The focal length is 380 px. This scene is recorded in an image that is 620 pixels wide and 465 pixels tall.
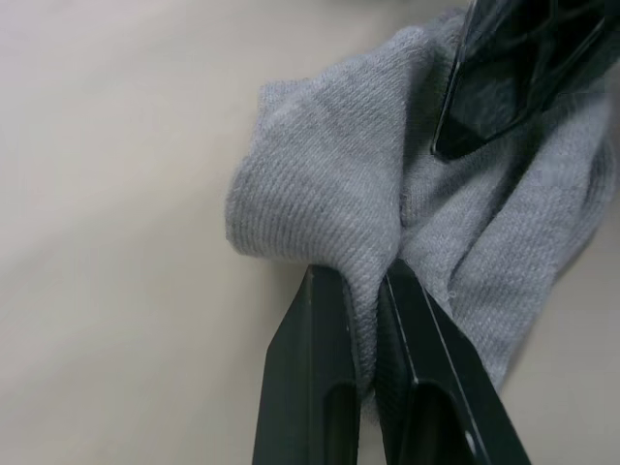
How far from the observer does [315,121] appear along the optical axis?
0.271ft

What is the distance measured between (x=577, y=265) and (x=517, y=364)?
34 mm

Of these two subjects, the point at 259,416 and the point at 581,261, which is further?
the point at 581,261

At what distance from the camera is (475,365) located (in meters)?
0.062

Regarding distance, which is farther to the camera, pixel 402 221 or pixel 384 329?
pixel 402 221

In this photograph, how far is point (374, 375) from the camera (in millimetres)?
73

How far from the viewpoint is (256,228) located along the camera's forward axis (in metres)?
0.080

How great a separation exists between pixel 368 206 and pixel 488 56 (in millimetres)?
44

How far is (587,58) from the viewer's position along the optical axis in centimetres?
8.4

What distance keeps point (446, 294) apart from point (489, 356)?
0.017 metres

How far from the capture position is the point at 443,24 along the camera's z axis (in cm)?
11.1

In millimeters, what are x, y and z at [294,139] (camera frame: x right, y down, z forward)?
(-3, -19, 80)

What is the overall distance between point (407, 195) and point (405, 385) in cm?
5.5

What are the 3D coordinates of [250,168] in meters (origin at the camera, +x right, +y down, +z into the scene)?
(-0.012, -0.013, 0.077)

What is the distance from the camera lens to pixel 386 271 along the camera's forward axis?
7.5 centimetres

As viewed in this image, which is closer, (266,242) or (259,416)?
(259,416)

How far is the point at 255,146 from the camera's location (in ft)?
0.260

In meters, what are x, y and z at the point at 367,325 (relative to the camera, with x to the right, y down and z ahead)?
(0.011, 0.018, 0.072)

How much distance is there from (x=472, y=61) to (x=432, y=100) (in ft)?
0.067

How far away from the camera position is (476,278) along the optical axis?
87 millimetres

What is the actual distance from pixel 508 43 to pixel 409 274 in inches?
2.20
